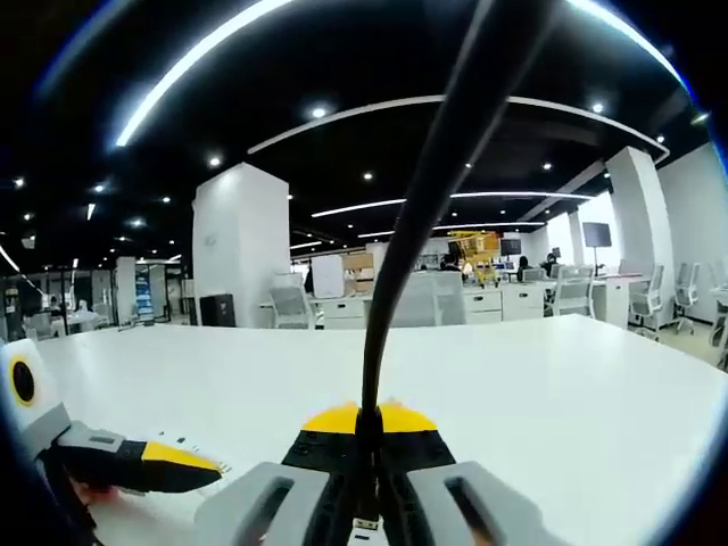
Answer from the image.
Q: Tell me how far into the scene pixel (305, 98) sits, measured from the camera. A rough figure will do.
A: I'd say 198 cm.
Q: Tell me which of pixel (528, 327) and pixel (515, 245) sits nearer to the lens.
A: The closer one is pixel (528, 327).
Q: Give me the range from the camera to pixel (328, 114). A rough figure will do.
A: Around 205 cm.
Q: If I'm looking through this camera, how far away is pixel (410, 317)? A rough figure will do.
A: Approximately 118 cm.
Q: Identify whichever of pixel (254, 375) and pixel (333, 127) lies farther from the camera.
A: I'd go with pixel (333, 127).
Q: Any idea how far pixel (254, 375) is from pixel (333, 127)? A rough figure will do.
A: 325 cm or so.
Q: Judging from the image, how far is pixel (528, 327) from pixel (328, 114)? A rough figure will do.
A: 265 cm
